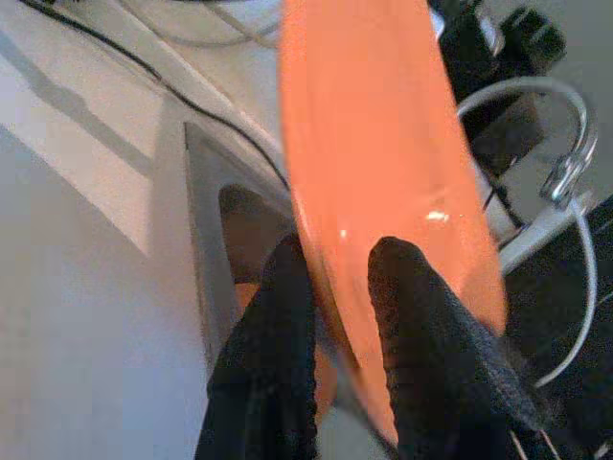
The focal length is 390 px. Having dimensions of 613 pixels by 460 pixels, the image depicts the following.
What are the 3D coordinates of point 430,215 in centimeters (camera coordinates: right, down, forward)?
(6.9, -0.9, 22.0)

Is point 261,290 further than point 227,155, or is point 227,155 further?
point 227,155

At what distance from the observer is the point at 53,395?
127mm

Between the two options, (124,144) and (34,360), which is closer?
(34,360)

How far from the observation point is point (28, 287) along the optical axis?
0.475ft

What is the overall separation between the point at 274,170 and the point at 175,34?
201 millimetres

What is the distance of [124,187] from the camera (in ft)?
0.795

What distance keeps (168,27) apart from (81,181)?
28.2 centimetres

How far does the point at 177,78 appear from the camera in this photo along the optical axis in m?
0.438

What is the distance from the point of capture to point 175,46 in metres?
0.430

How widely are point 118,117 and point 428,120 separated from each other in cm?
23.0

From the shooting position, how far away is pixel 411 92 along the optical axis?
214mm

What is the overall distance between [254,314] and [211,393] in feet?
0.049

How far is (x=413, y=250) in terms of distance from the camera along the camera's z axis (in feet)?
0.297

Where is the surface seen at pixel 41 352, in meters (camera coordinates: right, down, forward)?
(-0.092, 0.042, 0.133)

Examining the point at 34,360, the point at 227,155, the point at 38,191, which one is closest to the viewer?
the point at 34,360

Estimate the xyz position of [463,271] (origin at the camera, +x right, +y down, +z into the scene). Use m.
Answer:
(0.095, 0.025, 0.238)

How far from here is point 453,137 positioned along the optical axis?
0.239 metres

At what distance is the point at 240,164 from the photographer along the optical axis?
17.74 inches

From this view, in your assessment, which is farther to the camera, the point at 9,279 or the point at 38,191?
the point at 38,191

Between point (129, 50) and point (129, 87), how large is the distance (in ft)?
0.252

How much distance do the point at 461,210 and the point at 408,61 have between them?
9.4 centimetres

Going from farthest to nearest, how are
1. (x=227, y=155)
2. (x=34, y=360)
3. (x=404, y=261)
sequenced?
(x=227, y=155)
(x=34, y=360)
(x=404, y=261)
